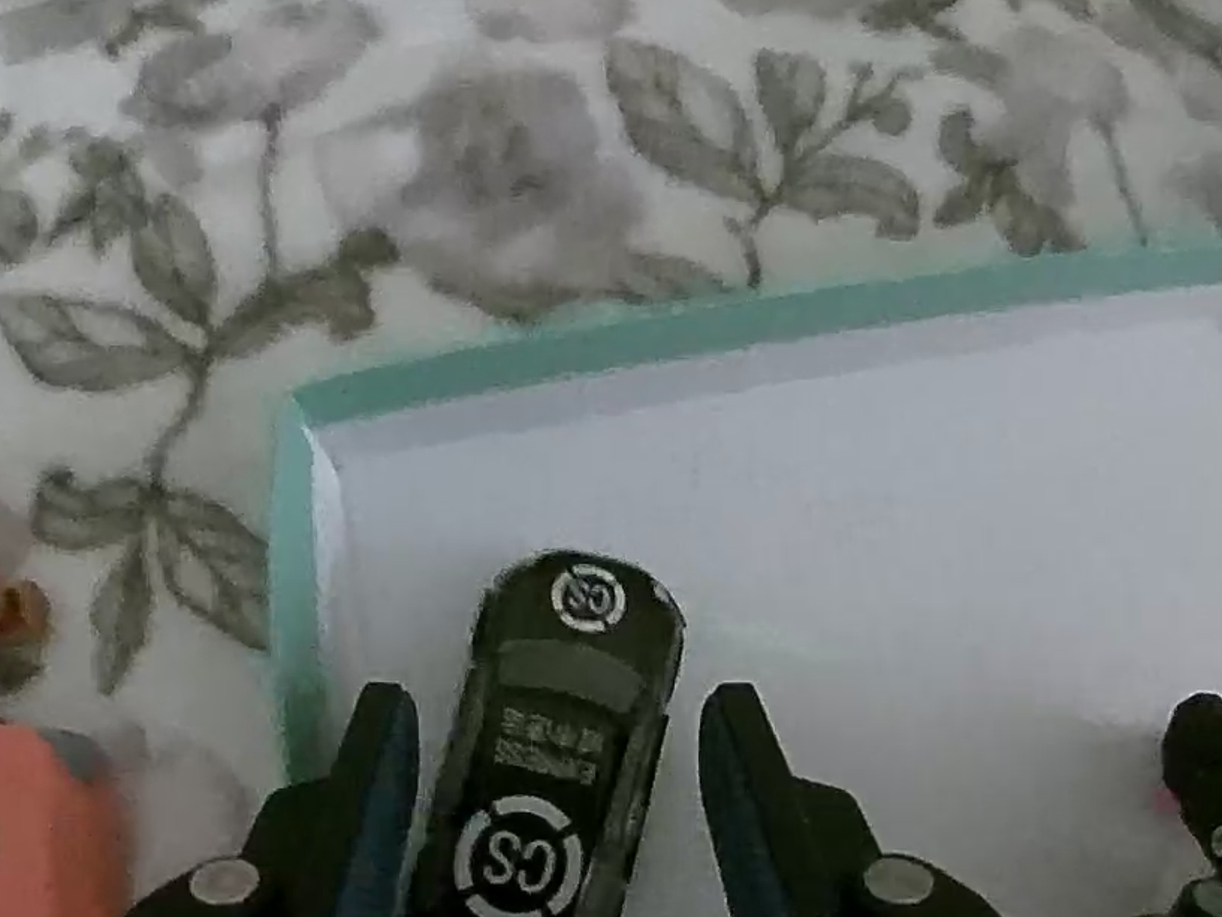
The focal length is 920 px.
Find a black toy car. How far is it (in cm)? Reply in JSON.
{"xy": [534, 829], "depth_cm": 12.1}
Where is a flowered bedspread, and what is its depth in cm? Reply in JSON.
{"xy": [401, 72], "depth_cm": 21.3}
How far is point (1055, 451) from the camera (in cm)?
17.1
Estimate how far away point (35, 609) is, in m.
0.161
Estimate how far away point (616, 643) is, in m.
0.139
